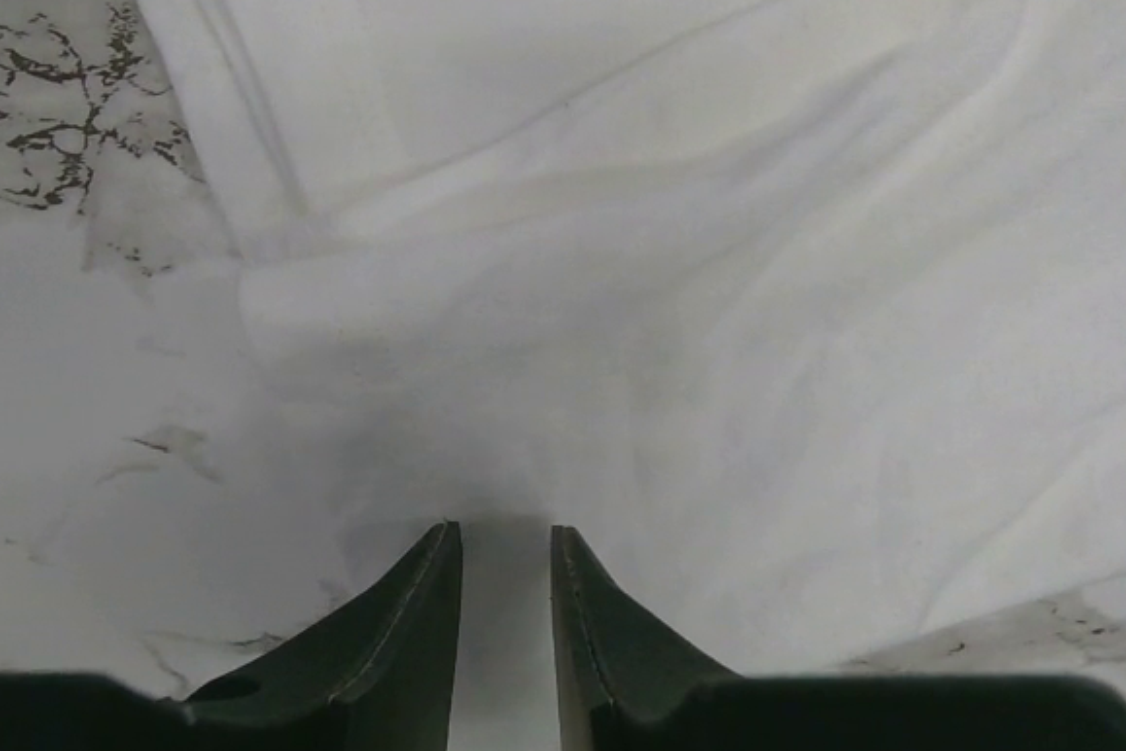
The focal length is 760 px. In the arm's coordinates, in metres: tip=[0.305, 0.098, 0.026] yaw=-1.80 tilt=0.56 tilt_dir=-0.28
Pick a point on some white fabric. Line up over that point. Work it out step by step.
White fabric: pixel (755, 286)
Spot straight below the gripper: (502, 518)
Gap right in the picture: about 0.049 m
Gap up in the picture: about 0.048 m
Picture right, in the arm's axes = (cos(yaw), sin(yaw)) = (cos(-1.80), sin(-1.80)) = (-0.227, -0.974)
Picture up, in the arm's axes = (-sin(yaw), cos(yaw)) = (0.974, -0.227)
Move = gap right * picture right + gap up * picture up = 0.049 * (-0.227, -0.974) + 0.048 * (0.974, -0.227) = (0.036, -0.059) m
Target = tip + move = (0.305, 0.098) + (0.036, -0.059) = (0.341, 0.039) m
Distance to move = sqrt(0.036^2 + (-0.059)^2) = 0.069 m
Lined up to begin with (within 0.02 m)? 0.069 >= 0.02, so no
